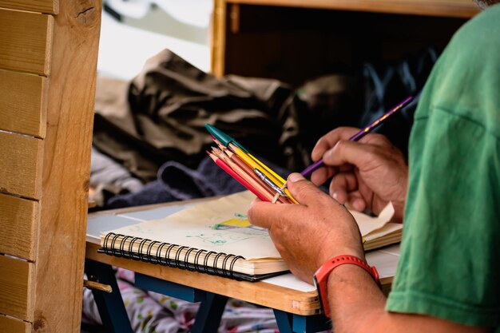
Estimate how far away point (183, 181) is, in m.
1.976
